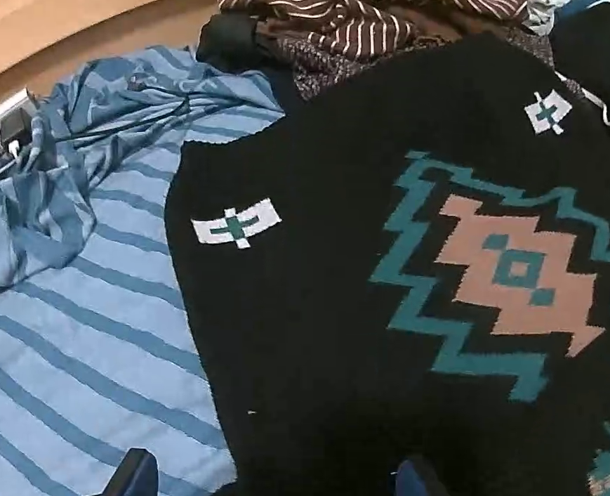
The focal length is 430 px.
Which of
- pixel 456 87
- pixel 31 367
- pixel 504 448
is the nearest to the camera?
pixel 504 448

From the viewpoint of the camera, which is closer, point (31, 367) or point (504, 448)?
point (504, 448)

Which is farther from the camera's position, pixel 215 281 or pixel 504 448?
pixel 215 281

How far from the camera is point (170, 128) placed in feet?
1.481

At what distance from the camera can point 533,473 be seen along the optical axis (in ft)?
0.603

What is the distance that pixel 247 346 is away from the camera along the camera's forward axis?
0.877 ft

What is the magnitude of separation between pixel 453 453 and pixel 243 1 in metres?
0.472

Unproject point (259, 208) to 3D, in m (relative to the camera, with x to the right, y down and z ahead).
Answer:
(-0.036, -0.032, 0.344)

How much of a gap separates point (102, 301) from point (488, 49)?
17.34 inches

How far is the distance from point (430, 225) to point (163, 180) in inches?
9.60

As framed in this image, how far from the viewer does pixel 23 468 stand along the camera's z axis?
8.77 inches

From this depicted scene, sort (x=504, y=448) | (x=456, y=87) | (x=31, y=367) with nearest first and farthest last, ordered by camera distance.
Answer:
1. (x=504, y=448)
2. (x=31, y=367)
3. (x=456, y=87)

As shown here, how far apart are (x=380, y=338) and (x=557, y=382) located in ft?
0.373

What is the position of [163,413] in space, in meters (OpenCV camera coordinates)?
(-0.089, 0.102, 0.248)

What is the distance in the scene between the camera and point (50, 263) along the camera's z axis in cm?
34.0

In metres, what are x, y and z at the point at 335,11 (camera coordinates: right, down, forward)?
(0.038, -0.259, 0.421)

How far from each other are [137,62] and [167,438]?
51.7 centimetres

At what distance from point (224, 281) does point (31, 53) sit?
50.1 centimetres

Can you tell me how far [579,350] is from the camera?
0.730 feet

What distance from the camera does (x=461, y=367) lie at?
0.237 m

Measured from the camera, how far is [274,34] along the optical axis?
43.6 centimetres

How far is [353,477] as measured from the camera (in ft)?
0.674
